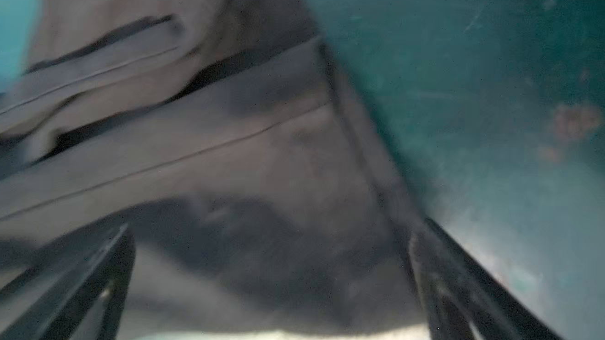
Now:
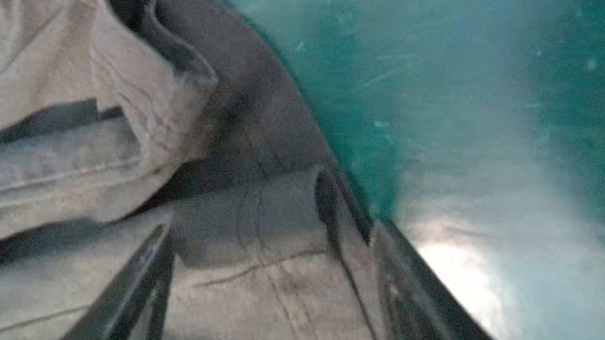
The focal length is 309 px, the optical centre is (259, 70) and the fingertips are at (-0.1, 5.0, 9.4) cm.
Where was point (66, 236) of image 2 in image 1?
[135, 114]
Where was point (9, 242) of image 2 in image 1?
[91, 126]
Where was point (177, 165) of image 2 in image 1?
[209, 54]
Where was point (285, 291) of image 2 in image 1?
[299, 143]
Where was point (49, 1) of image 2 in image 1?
out of view
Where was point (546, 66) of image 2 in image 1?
out of view
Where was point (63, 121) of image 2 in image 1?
[129, 32]
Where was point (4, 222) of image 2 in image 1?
[91, 103]
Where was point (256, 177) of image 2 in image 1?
[271, 55]
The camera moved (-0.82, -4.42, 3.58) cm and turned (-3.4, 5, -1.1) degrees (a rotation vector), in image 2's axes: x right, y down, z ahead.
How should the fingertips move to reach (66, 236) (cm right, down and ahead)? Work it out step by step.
Same point in image 1: (135, 114)
Lens distortion: small
With the camera's turn undone = (135, 114) rotated by (3.4, -5, 1.1) degrees = (103, 94)
Disparity in y = 94 - 236 = -142 px
Pixels from centre = 94 - 70 = 24 px
Depth = (focal length * move down - pixels from centre * move ahead) / disparity = (309 * (-4.42) - 24 * 3.58) / (-142) = (-1365.78 - 85.92) / (-142) = -1451.7 / (-142) = 10.2 cm
Right of the camera ~ -6.4 cm
Down from the camera ~ 5.1 cm
From the fingertips = (right, down, depth) - fingertips = (-6.4, 5.1, 10.2) - (-0.1, 5.0, 9.4) = (-6.3, 0.1, 0.8) cm
Would closing now pinch that exact spot? no
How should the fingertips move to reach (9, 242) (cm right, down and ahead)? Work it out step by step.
Same point in image 1: (91, 126)
Lens distortion: small
With the camera's turn undone = (91, 126) rotated by (3.4, -5, 1.1) degrees = (55, 106)
Disparity in y = 106 - 242 = -136 px
Pixels from centre = 106 - 70 = 36 px
Depth = (focal length * move down - pixels from centre * move ahead) / disparity = (309 * (-4.42) - 36 * 3.58) / (-136) = (-1365.78 - 128.88) / (-136) = -1494.66 / (-136) = 11.0 cm
Right of the camera ~ -8.9 cm
Down from the camera ~ 5.8 cm
From the fingertips = (right, down, depth) - fingertips = (-8.9, 5.8, 11.0) - (-0.1, 5.0, 9.4) = (-8.8, 0.8, 1.6) cm
Would closing now pinch that exact spot? no
